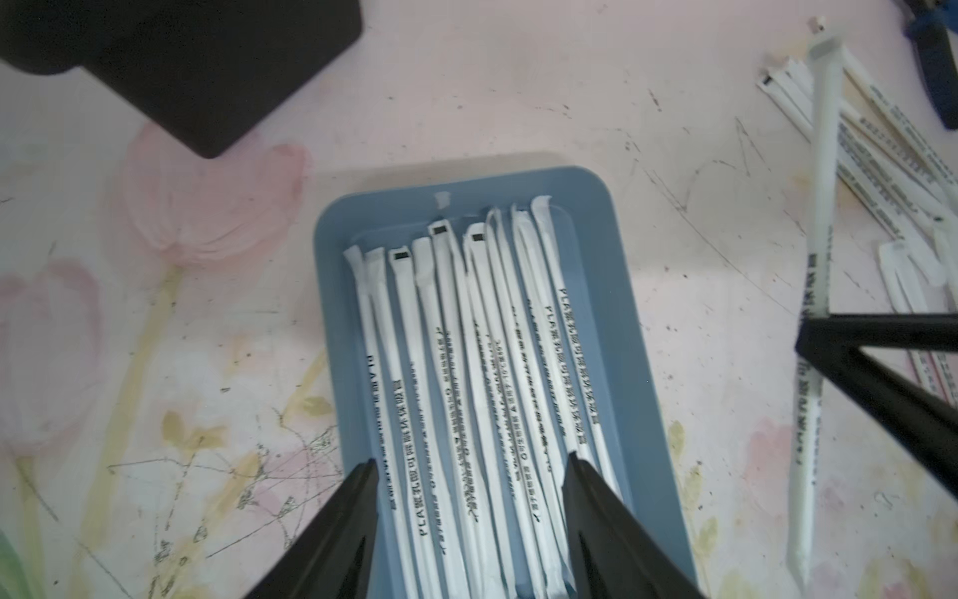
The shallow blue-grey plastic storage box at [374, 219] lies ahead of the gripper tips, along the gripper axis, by 16 cm.
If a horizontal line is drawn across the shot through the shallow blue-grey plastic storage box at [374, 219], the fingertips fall below it.
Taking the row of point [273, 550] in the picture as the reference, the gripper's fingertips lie above it.
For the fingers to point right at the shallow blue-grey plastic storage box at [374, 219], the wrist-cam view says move up.
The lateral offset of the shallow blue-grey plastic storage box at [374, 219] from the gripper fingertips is 7 cm left.
